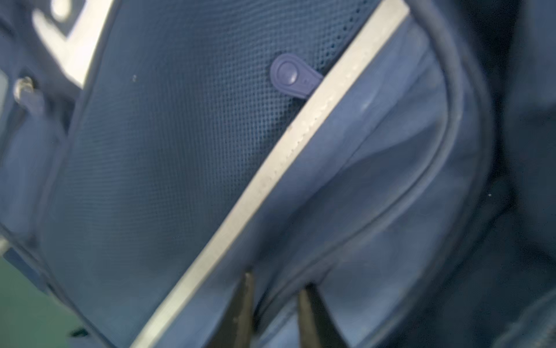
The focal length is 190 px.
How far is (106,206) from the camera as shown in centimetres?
10.6

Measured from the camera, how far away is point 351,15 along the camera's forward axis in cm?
6.4

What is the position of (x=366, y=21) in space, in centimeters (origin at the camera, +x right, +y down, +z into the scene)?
(2.9, -4.5, 6.2)

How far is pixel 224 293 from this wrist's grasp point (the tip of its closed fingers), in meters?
0.03

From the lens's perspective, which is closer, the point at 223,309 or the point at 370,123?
the point at 370,123

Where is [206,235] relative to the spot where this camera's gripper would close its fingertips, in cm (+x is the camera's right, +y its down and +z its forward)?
(-3.5, -1.9, 0.5)

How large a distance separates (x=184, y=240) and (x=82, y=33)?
0.11m

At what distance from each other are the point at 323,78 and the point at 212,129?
0.165ft

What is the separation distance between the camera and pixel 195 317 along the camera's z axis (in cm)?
10.8

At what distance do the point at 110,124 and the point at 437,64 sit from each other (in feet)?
0.47

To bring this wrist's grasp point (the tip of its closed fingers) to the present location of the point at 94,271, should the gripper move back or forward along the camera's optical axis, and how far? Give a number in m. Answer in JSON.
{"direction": "forward", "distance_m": 0.025}

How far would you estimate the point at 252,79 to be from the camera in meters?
0.08

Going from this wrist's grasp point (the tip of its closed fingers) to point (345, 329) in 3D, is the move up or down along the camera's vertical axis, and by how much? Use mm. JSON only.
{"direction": "down", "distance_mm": 24}

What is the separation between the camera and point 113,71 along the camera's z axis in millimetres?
94

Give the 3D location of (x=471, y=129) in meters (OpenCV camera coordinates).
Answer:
(0.076, -0.014, 0.075)

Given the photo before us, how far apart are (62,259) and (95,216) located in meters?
0.05

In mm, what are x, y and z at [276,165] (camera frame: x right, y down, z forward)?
(0, -2, 84)

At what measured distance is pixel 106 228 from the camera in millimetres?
109

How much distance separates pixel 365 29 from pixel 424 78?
0.03 meters

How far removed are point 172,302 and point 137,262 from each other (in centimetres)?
2.9

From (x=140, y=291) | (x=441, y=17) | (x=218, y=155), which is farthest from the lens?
(x=140, y=291)

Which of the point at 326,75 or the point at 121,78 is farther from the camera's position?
the point at 121,78

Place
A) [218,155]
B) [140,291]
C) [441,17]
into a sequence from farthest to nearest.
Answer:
[140,291]
[218,155]
[441,17]

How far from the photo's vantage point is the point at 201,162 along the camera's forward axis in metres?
0.09

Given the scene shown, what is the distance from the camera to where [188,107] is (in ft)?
0.29

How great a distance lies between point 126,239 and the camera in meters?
0.11

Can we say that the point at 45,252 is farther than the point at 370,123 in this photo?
Yes
